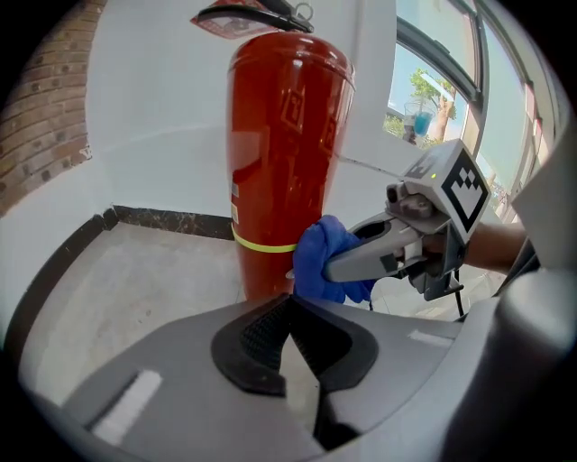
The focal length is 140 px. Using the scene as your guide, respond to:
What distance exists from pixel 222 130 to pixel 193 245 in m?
0.35

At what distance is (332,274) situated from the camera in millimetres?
129

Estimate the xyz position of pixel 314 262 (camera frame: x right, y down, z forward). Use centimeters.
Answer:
(2.6, 3.2, 12.7)

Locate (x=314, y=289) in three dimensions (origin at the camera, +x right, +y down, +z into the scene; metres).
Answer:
(0.028, 0.062, 0.133)

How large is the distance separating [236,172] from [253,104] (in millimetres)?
61

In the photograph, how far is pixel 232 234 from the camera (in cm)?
42.2

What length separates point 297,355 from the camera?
0.21m

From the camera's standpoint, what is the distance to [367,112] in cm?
21.7

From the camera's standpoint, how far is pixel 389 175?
0.30m

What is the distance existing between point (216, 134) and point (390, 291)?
0.66m

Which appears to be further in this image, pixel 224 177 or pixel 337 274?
pixel 224 177

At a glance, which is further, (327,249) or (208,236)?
(208,236)

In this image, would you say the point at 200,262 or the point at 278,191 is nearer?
the point at 278,191

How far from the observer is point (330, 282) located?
135 millimetres

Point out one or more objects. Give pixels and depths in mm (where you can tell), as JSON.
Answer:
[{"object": "cloth", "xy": [323, 262], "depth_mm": 128}, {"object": "window", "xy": [432, 91]}, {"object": "extinguisher", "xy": [284, 161], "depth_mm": 102}]

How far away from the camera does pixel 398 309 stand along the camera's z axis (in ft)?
0.98

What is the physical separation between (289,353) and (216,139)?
494 millimetres

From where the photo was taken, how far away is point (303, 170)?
10.8cm
